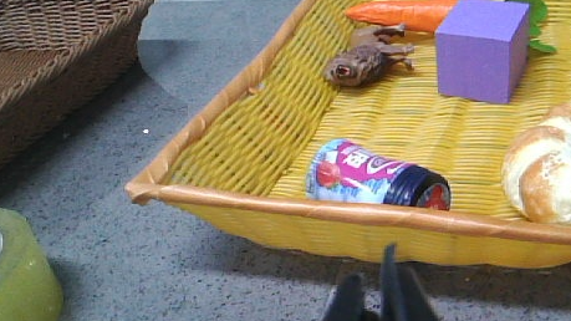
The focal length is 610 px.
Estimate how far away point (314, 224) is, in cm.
32.0
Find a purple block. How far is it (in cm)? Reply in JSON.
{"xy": [483, 35], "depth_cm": 46.3}
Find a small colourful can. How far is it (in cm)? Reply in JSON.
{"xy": [347, 174], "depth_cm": 35.7}
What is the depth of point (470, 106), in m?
0.500
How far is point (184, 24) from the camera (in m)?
0.760
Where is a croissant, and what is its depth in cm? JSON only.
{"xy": [562, 177], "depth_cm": 32.3}
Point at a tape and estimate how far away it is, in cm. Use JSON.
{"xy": [18, 299], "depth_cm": 32.5}
